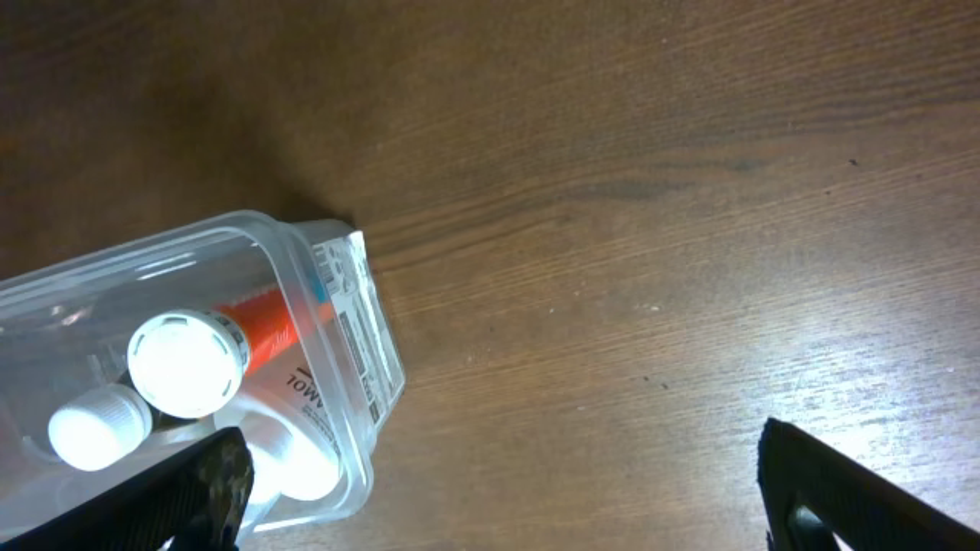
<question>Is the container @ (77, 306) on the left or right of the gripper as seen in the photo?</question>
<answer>left</answer>
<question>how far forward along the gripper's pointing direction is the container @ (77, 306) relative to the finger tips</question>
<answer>about 8.1 inches</answer>
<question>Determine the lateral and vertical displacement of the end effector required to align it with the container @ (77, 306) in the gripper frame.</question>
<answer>10.4 inches left, 3.2 inches down</answer>
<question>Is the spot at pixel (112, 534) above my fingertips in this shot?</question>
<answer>no</answer>
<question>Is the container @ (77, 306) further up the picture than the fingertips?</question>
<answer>yes</answer>
